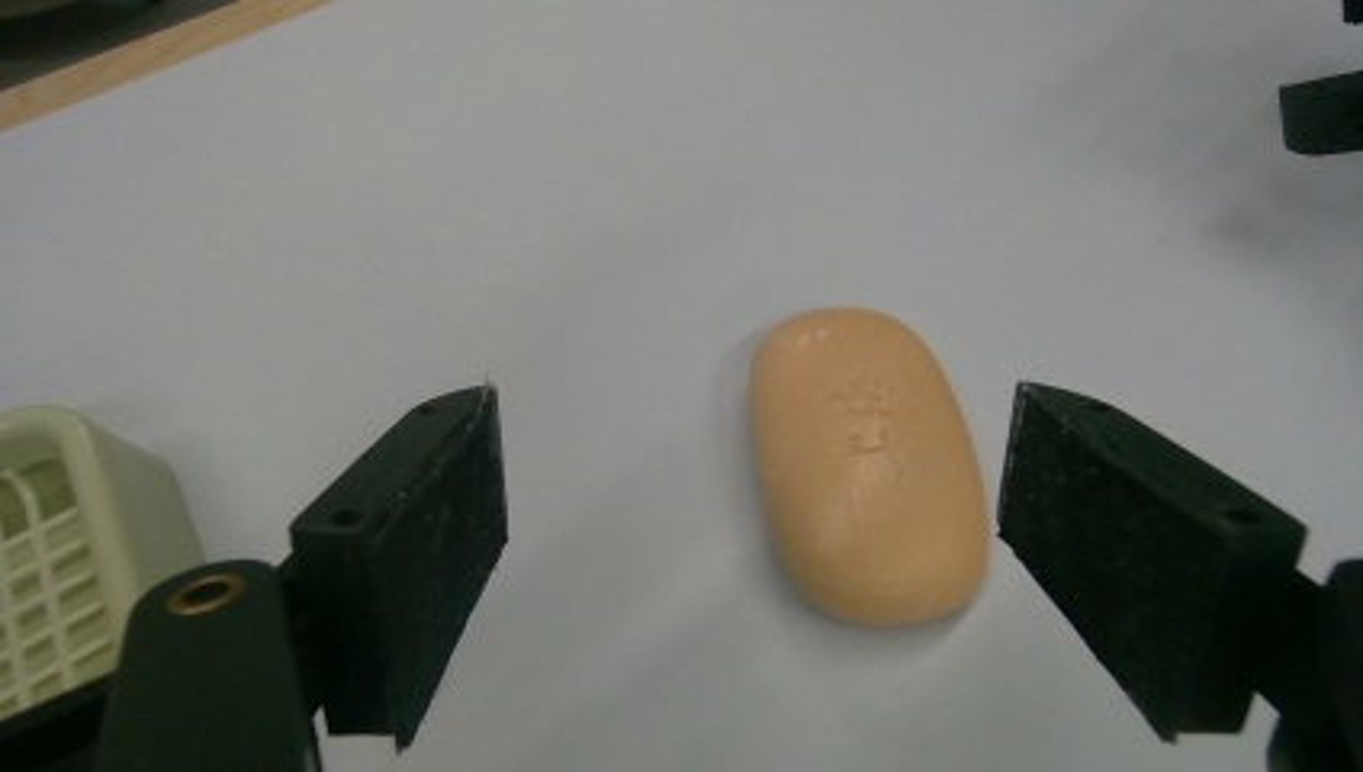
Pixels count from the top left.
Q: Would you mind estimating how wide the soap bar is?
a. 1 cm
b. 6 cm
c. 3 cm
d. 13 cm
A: b.
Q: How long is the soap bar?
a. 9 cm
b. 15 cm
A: a.
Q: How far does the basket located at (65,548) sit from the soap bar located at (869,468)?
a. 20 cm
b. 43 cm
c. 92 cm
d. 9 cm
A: a.
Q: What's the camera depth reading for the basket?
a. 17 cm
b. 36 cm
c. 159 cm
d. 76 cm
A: a.
